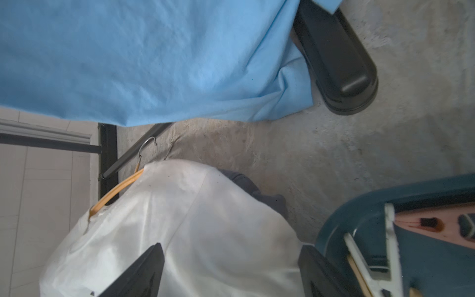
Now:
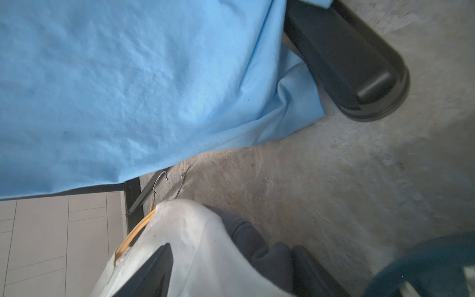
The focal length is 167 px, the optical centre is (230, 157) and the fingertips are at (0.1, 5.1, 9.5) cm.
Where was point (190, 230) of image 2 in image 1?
[189, 180]
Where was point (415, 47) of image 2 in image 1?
[385, 64]
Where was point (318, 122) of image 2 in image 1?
[306, 110]
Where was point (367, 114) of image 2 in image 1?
[344, 108]
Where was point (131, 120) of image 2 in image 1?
[145, 71]
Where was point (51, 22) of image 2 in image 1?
out of view
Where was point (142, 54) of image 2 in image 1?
[166, 8]
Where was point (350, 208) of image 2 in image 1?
[319, 181]
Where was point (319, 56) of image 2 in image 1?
[318, 53]
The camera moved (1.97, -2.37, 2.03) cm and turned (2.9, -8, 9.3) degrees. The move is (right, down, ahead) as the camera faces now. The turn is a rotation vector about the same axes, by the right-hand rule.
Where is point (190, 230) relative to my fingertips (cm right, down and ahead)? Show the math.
In image 1: (189, 180)
Lens distortion: small, but non-square pixels can throw off triangulation
Depth: about 12.3 cm
Right of the camera: about -2.9 cm
Down from the camera: about 5.0 cm
Offset = (right, down, depth) - fingertips = (-2.9, 5.0, 12.3) - (0.1, 5.1, 9.5) = (-3.0, -0.1, 2.8) cm
Is that point where the fingertips would close? no
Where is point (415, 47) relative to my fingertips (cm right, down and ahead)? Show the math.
In image 1: (385, 64)
Lens distortion: small
Corrected for the turn = (385, 64) rotated by (-2.9, 8, -9.3) degrees = (409, 34)
Parallax in y = 34 - 47 = -13 px
Pixels from centre = 34 - 157 = -123 px
Depth = (focal length * move down - pixels from centre * move ahead) / parallax = (167 * (-2.37) - (-123) * 2.03) / (-13) = (-395.79 - (-249.69)) / (-13) = -146.1 / (-13) = 11.2 cm
Right of the camera: about 12.4 cm
Down from the camera: about -6.9 cm
Offset = (right, down, depth) - fingertips = (12.4, -6.9, 11.2) - (0.1, 5.1, 9.5) = (12.3, -12.0, 1.7) cm
Is that point where the fingertips would close? no
